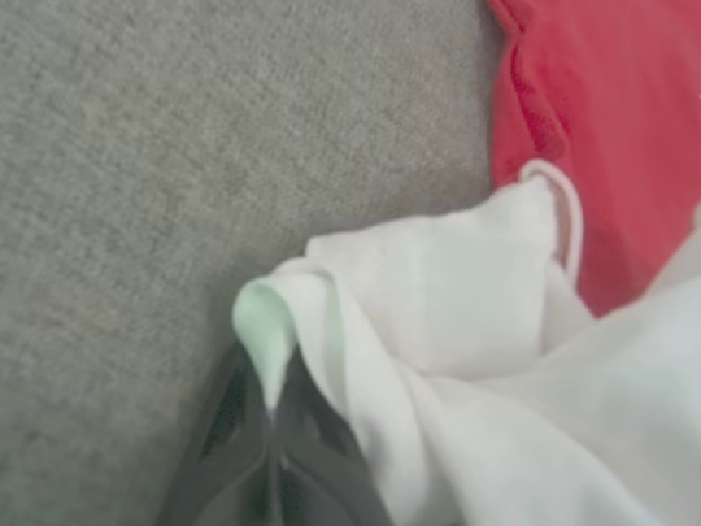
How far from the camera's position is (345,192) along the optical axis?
0.105 meters

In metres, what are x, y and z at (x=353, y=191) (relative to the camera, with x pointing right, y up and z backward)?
(0.000, 0.012, -0.106)

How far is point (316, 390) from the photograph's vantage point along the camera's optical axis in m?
0.084

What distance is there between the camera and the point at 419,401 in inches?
3.33

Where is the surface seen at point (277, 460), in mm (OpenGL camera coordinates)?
(-9, -23, -75)

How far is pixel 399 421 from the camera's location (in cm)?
8.3

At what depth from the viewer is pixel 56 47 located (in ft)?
0.263

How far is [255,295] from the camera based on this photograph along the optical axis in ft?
0.278

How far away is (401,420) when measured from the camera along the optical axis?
83mm

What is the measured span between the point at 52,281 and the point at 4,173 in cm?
1.4

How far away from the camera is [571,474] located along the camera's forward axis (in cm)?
8.1

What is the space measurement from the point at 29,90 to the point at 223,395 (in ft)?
0.151

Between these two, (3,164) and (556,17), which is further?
(556,17)

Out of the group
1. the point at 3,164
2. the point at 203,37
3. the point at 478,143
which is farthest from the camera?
the point at 478,143

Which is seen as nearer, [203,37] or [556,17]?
[203,37]

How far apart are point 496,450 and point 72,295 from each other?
0.055 metres

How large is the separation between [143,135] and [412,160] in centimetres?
5.1

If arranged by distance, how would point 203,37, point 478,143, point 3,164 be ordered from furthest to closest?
point 478,143 → point 203,37 → point 3,164

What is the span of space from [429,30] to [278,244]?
66mm

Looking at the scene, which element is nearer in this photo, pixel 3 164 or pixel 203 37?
pixel 3 164

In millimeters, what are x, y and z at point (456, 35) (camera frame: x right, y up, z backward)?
(22, 49, -140)

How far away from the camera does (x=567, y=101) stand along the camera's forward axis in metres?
0.148
